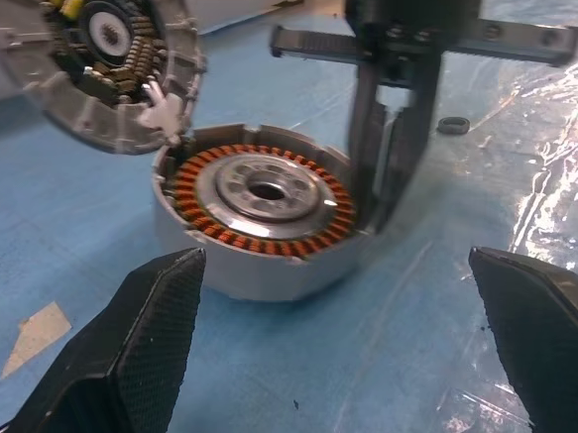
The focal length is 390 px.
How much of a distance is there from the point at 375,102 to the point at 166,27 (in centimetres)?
8.7

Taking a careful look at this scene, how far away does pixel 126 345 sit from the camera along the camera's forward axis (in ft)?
0.200

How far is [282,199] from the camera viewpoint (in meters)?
0.160

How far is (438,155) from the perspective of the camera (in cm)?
23.8

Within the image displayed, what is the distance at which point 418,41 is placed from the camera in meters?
0.141

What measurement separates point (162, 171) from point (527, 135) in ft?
0.734

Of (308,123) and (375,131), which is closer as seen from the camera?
(375,131)

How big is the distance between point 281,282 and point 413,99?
8.8cm

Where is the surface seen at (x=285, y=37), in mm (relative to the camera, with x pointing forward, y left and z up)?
(170, 2, 78)

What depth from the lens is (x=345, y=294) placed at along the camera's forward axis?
0.158 metres

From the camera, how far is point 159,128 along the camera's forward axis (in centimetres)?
15.5

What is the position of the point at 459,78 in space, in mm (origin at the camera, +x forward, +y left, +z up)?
(333, -147, 119)

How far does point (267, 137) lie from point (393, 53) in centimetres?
6.8

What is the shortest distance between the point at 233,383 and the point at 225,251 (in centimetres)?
4.6

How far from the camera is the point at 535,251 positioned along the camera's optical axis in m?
0.164

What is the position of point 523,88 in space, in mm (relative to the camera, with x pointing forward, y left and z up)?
(302, -185, 101)

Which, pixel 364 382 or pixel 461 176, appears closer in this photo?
pixel 364 382

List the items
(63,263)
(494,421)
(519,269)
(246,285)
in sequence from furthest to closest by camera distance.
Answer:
(63,263), (246,285), (494,421), (519,269)

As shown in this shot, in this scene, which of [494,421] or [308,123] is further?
[308,123]

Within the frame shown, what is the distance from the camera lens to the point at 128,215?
226mm

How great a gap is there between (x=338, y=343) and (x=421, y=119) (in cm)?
9.1

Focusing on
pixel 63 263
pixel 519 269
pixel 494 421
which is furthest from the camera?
pixel 63 263

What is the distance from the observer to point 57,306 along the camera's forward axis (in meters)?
0.178
